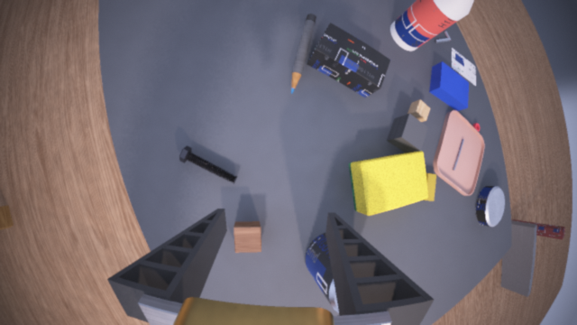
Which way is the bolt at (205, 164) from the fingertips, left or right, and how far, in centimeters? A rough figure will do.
It's 10 centimeters to the left.
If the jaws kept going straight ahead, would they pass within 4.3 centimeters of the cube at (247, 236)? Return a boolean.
false
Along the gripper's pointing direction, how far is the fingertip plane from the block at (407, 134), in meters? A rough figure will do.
0.17 meters.
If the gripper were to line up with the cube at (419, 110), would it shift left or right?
right
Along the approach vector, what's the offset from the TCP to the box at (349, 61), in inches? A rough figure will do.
Approx. 7 inches.
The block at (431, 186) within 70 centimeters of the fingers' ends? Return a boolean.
true
